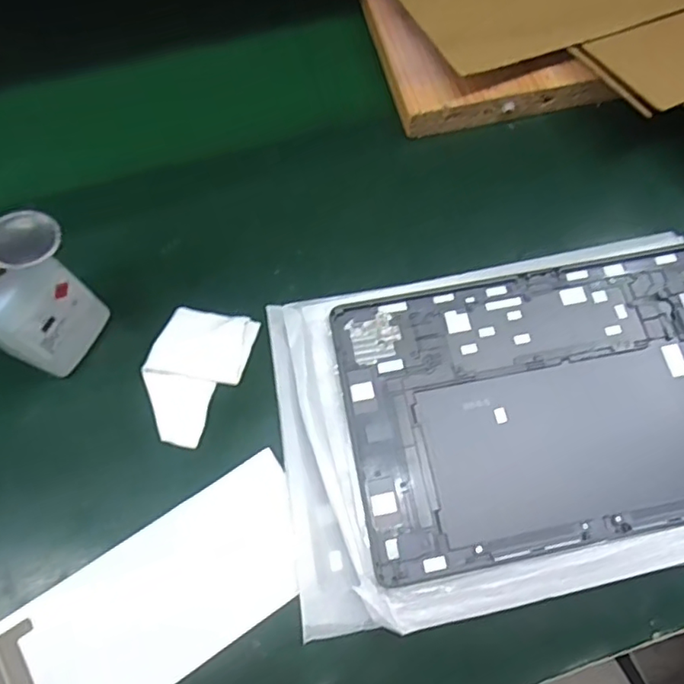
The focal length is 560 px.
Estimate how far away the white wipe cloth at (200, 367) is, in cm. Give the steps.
Edges: (228, 315), (164, 443)
True size ~ 9.1 cm
Size in the image = sqrt((228 - 164)**2 + (443 - 315)**2) = 143 px
Depth = focal length * true size / size in the image = 560 * 9.1 / 143 = 35.6 cm
